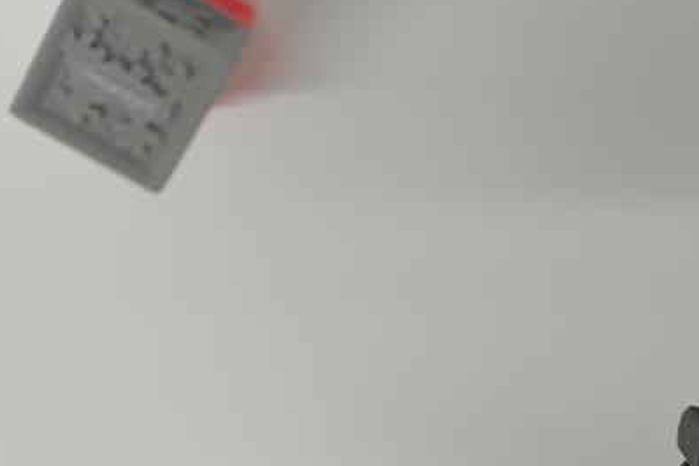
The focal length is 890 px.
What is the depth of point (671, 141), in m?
0.402
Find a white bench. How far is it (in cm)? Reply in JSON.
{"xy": [555, 116], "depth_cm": 39.8}
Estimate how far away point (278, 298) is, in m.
0.434
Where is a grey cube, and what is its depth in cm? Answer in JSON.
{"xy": [130, 69], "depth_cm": 28.7}
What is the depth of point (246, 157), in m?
0.408
